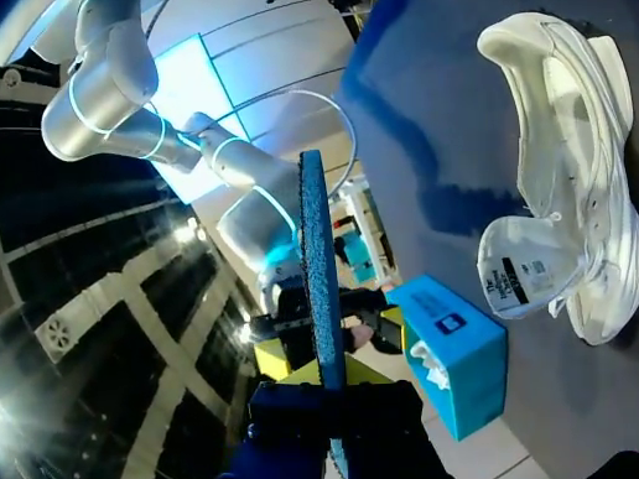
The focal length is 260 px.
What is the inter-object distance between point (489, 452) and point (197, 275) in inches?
231.46

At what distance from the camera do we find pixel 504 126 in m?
0.233

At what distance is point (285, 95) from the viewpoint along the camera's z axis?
6.061ft

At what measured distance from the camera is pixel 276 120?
1908mm

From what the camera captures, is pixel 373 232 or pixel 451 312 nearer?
pixel 451 312

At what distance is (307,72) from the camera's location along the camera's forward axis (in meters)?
1.812

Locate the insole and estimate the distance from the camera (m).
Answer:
(320, 276), 0.078 m

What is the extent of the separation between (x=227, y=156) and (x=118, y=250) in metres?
4.359

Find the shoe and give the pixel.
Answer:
(569,201)

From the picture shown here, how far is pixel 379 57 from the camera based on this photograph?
434mm

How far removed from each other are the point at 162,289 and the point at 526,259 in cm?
514.2

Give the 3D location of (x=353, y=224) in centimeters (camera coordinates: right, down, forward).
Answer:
(27.8, -12.3, 213.6)

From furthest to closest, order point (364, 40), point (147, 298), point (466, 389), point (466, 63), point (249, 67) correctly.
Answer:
point (147, 298)
point (249, 67)
point (364, 40)
point (466, 389)
point (466, 63)

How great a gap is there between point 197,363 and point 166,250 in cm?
228.5

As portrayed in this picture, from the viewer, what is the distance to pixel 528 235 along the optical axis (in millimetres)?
136

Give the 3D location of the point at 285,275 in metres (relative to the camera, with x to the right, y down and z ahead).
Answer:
(-0.046, 0.048, 0.347)

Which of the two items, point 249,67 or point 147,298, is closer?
point 249,67

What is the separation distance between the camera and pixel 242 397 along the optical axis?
15.999 feet

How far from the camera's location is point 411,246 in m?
0.766
